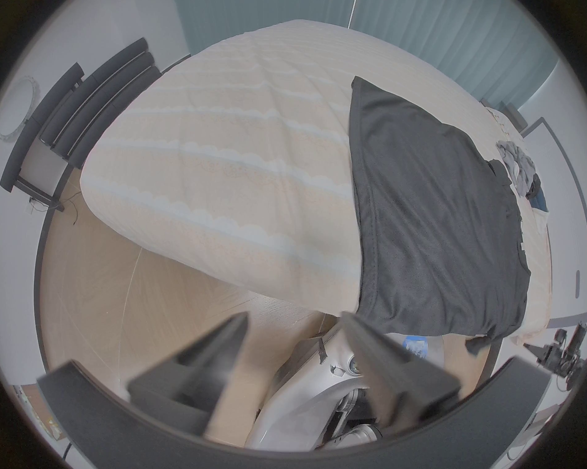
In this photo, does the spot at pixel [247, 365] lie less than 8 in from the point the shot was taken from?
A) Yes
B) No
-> B
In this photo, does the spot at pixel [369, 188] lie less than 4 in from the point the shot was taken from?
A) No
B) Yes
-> A
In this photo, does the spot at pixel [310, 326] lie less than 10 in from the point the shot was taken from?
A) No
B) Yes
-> A
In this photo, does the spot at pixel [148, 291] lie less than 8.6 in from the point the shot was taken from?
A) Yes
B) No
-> B
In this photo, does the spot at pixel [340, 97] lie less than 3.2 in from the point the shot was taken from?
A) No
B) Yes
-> A
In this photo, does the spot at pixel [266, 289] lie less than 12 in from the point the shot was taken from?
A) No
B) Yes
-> B
